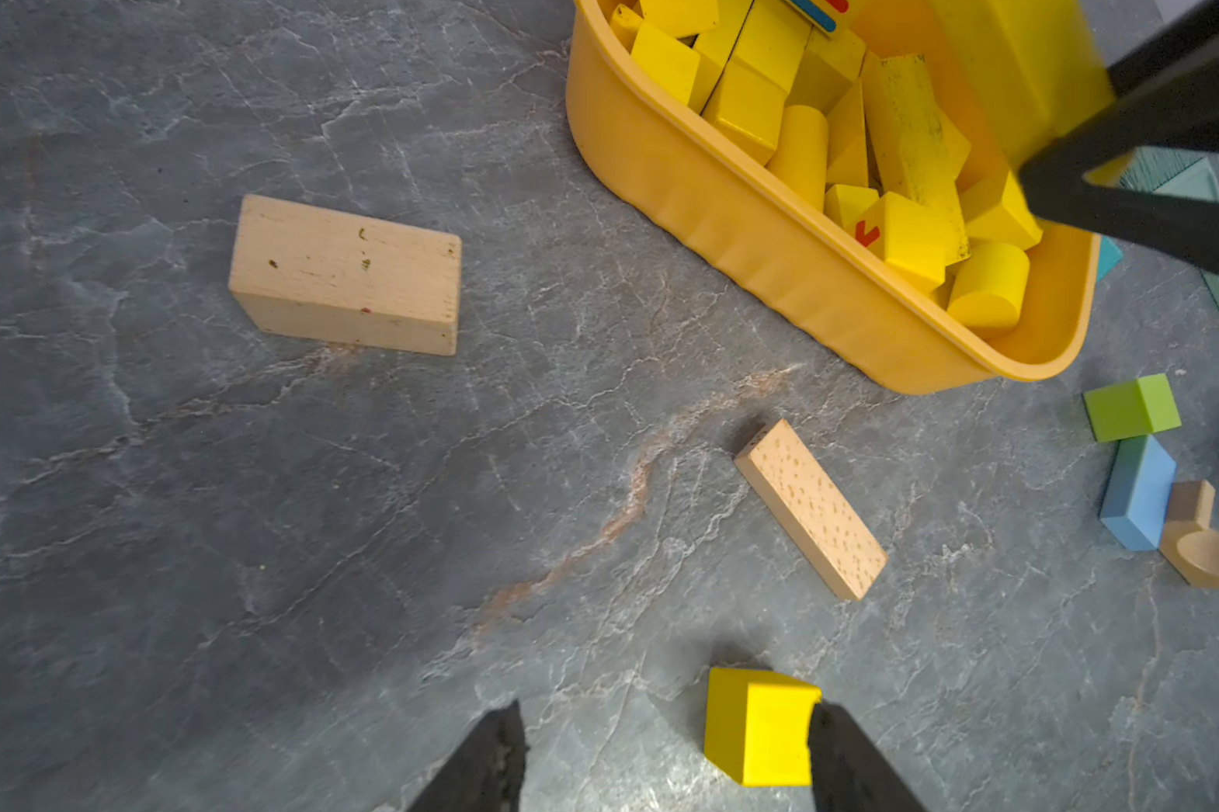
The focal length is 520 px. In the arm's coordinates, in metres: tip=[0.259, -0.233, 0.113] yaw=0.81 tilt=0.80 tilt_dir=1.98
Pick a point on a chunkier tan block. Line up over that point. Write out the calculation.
Chunkier tan block: at (779, 466)
Going straight down, the gripper lands at: (548, 666)
Error right in the image ≈ 0.088 m
Error up in the image ≈ 0.070 m
Image right, in the arm's axes = (cos(yaw), sin(yaw)) = (cos(0.81), sin(0.81)) = (0.689, 0.724)
Image up, in the arm's axes = (-sin(yaw), cos(yaw)) = (-0.724, 0.689)
Move = error right × image right + error up × image up = 0.088 × (0.689, 0.724) + 0.070 × (-0.724, 0.689) = (0.010, 0.112) m
Target = tip + move = (0.259, -0.233) + (0.010, 0.112) = (0.269, -0.121) m
Distance to move = √(0.010² + 0.112²) = 0.112 m
Lined up before moving (within 0.02 m)? 0.112 ≥ 0.02, so no
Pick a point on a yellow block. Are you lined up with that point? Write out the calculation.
Yellow block: at (758, 713)
Going straight down, the gripper lands at: (548, 666)
Error right in the image ≈ 0.065 m
Error up in the image ≈ -0.013 m
Image right, in the arm's axes = (cos(yaw), sin(yaw)) = (cos(0.81), sin(0.81)) = (0.689, 0.724)
Image up, in the arm's axes = (-sin(yaw), cos(yaw)) = (-0.724, 0.689)
Move = error right × image right + error up × image up = 0.065 × (0.689, 0.724) + (-0.013) × (-0.724, 0.689) = (0.054, 0.038) m
Target = tip + move = (0.259, -0.233) + (0.054, 0.038) = (0.313, -0.195) m
Distance to move = √(0.054² + 0.038²) = 0.066 m
Lined up (within 0.02 m)? 0.066 ≥ 0.02, so no
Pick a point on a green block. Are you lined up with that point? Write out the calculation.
Green block: at (1131, 408)
Going straight down, the gripper lands at: (548, 666)
Error right in the image ≈ 0.318 m
Error up in the image ≈ 0.117 m
Image right, in the arm's axes = (cos(yaw), sin(yaw)) = (cos(0.81), sin(0.81)) = (0.689, 0.724)
Image up, in the arm's axes = (-sin(yaw), cos(yaw)) = (-0.724, 0.689)
Move = error right × image right + error up × image up = 0.318 × (0.689, 0.724) + 0.117 × (-0.724, 0.689) = (0.134, 0.311) m
Target = tip + move = (0.259, -0.233) + (0.134, 0.311) = (0.393, 0.078) m
Distance to move = √(0.134² + 0.311²) = 0.339 m
Lined up (within 0.02 m)? 0.339 ≥ 0.02, so no
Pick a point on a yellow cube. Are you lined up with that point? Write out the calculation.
Yellow cube: at (671, 63)
Going straight down, the gripper lands at: (548, 666)
Error right in the image ≈ 0.025 m
Error up in the image ≈ 0.203 m
Image right, in the arm's axes = (cos(yaw), sin(yaw)) = (cos(0.81), sin(0.81)) = (0.689, 0.724)
Image up, in the arm's axes = (-sin(yaw), cos(yaw)) = (-0.724, 0.689)
Move = error right × image right + error up × image up = 0.025 × (0.689, 0.724) + 0.203 × (-0.724, 0.689) = (-0.130, 0.158) m
Target = tip + move = (0.259, -0.233) + (-0.130, 0.158) = (0.129, -0.075) m
Distance to move = √((-0.130)² + 0.158²) = 0.205 m
Lined up (within 0.02 m)? 0.205 ≥ 0.02, so no
